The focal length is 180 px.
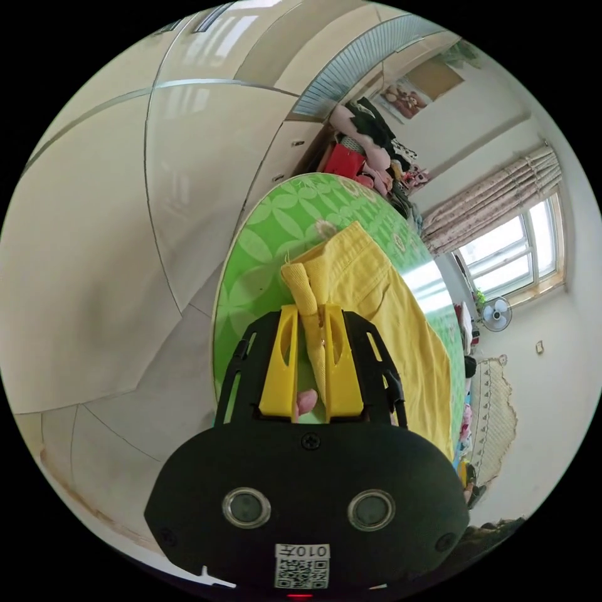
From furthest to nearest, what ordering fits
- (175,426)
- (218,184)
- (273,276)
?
(175,426), (218,184), (273,276)

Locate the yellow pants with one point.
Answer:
(376, 301)

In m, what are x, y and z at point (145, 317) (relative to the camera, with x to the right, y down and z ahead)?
(-0.511, 0.033, 0.437)

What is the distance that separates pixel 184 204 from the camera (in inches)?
12.68

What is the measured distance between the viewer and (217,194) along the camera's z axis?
1.423 ft

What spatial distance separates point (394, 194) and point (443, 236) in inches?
30.71

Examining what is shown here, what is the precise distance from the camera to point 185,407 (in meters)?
0.690

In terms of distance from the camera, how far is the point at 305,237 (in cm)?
27.1

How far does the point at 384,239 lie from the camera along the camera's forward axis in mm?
457

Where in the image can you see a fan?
(496, 313)

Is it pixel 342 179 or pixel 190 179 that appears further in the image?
pixel 342 179

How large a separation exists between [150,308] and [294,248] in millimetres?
524

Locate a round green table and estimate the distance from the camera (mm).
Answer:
[263, 238], 229 mm

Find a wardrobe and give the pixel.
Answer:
(156, 157)

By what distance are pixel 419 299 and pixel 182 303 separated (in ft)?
3.197

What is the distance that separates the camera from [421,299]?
1.576 ft

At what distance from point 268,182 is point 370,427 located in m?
0.936

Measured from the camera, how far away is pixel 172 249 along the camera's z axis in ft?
1.304

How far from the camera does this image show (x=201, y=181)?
0.318 meters

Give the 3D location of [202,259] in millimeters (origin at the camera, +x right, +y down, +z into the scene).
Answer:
(-435, -208, 675)
